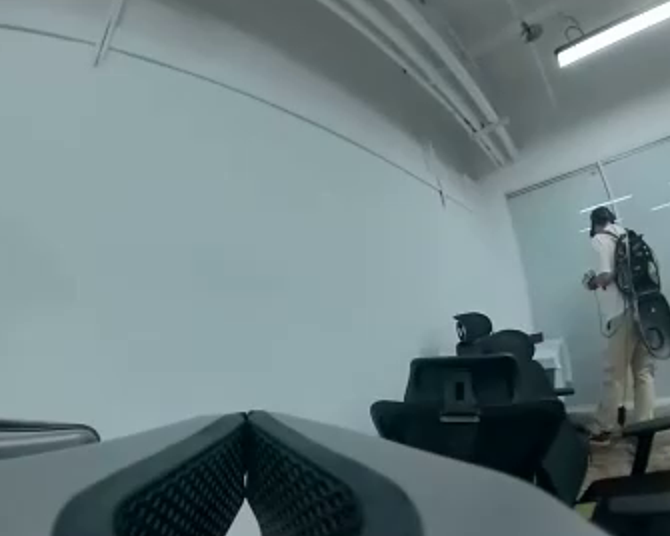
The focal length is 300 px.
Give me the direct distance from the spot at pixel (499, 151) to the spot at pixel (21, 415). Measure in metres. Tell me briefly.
About 3.808 m.
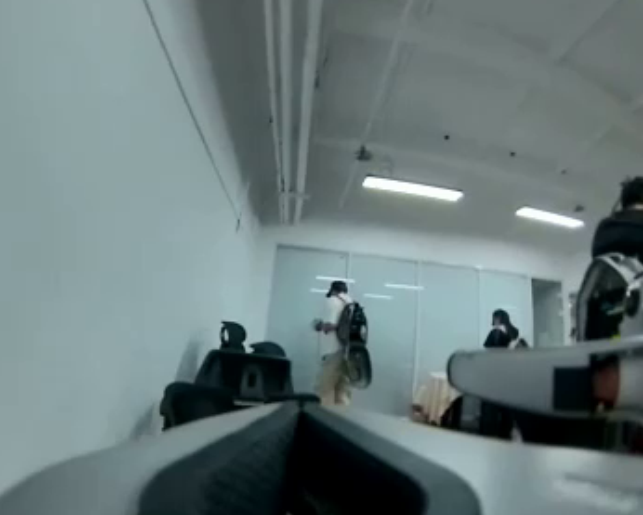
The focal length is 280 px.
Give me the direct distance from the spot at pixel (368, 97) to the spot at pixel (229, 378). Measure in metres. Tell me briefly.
About 3.077 m.
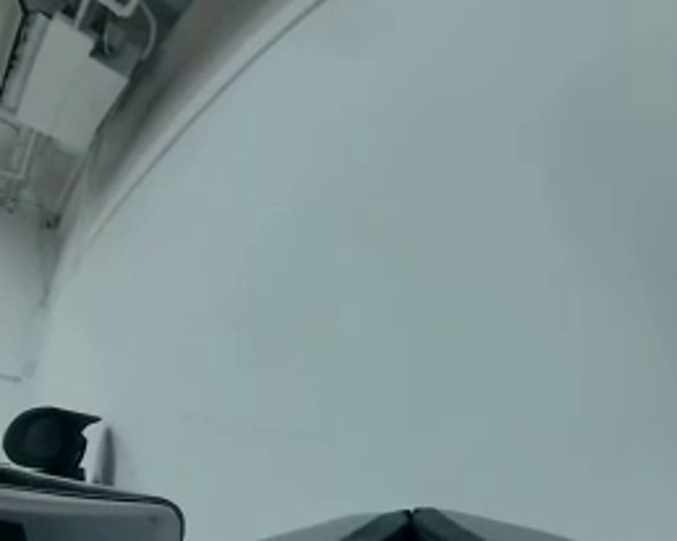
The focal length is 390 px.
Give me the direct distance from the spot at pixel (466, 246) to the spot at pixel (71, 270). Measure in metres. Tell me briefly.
About 2.640 m.
